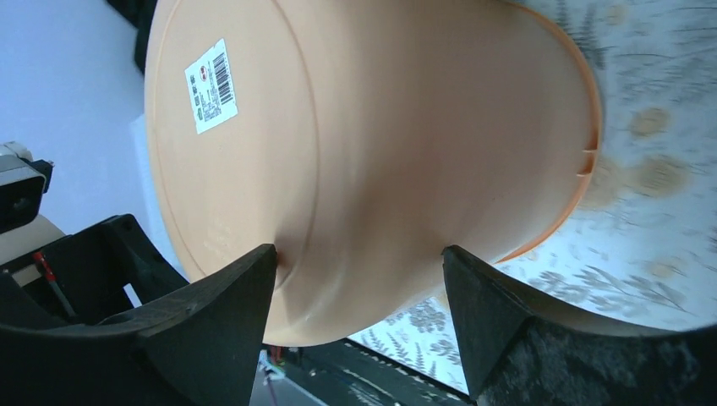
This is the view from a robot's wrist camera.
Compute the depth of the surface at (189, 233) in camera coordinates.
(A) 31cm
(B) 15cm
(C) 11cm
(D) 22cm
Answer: D
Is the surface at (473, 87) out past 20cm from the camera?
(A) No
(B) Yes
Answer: A
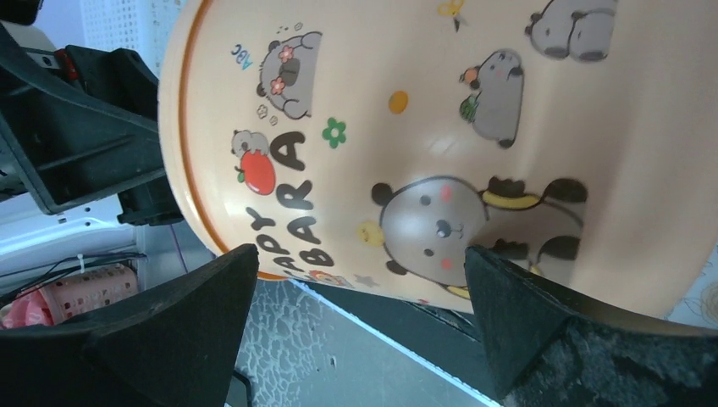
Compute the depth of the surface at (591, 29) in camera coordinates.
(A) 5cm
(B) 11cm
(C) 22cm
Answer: B
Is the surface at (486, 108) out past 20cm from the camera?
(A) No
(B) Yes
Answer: A
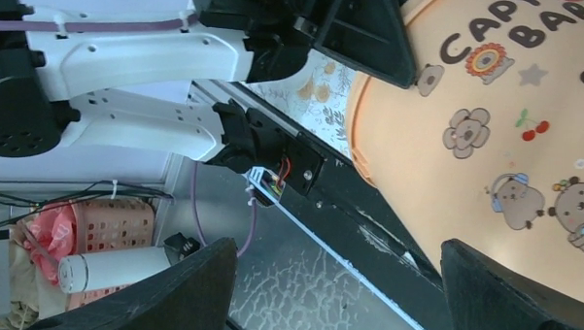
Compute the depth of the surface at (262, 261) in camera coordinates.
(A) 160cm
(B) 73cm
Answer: B
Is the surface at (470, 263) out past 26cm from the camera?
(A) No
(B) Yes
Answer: A
